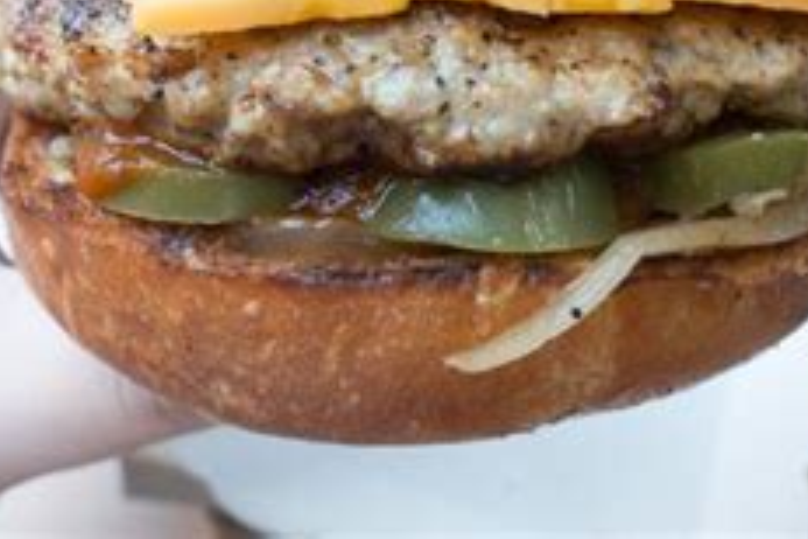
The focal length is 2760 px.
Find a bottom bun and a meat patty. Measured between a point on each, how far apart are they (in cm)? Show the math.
Bottom bun: pixel (393, 320), depth ≈ 30.6 cm
Meat patty: pixel (404, 75), depth ≈ 30.3 cm
Offset in the image plane ≈ 2.7 cm
Depth offset = 30.6 - 30.3 = 0.3 cm
Straight-line distance = sqrt(offset in the image plane^2 + depth offset^2) = sqrt(2.7^2 + 0.3^2) = 2.7 cm
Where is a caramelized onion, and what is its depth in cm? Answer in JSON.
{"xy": [648, 246], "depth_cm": 30.9}
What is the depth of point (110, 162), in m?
0.314
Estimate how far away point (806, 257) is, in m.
0.319
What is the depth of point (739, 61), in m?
0.312
